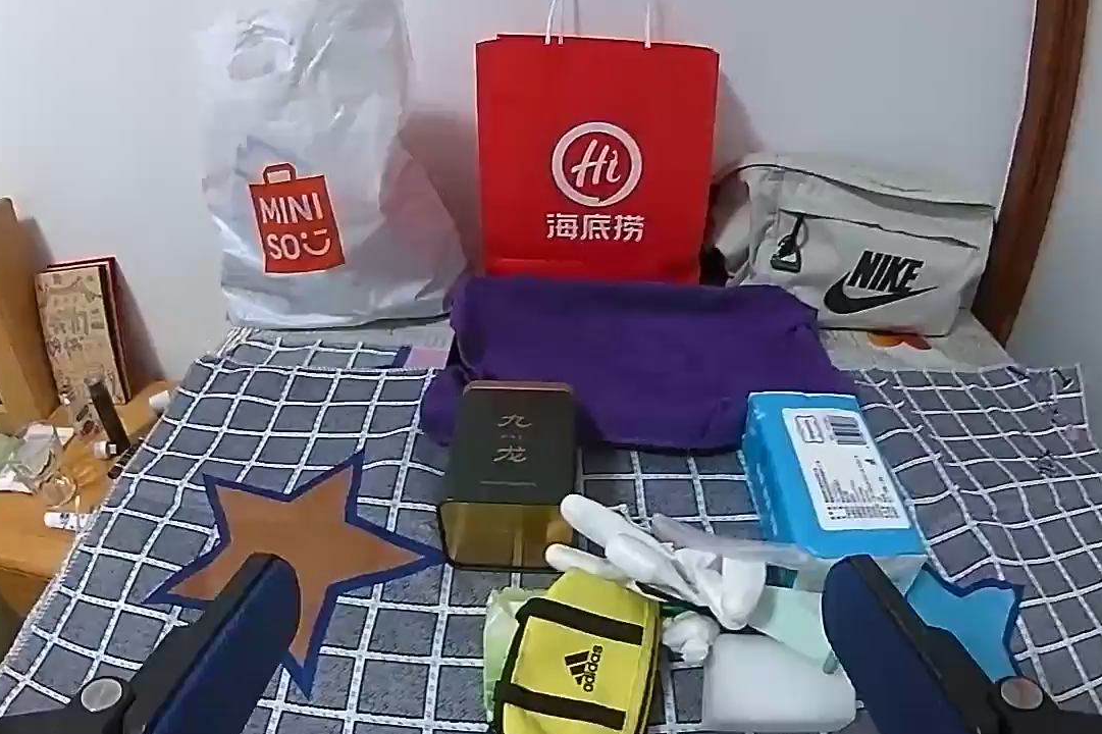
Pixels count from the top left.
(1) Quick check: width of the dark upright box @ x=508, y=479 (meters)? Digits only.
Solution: 0.078
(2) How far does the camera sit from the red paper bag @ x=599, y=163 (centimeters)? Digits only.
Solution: 57.3
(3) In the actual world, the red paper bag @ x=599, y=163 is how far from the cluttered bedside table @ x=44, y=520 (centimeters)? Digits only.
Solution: 76.4
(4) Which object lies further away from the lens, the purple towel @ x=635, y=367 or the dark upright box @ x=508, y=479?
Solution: purple towel
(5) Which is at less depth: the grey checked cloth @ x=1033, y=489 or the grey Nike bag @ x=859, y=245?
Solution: grey checked cloth
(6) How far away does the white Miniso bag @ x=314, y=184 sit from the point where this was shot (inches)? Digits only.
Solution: 19.2
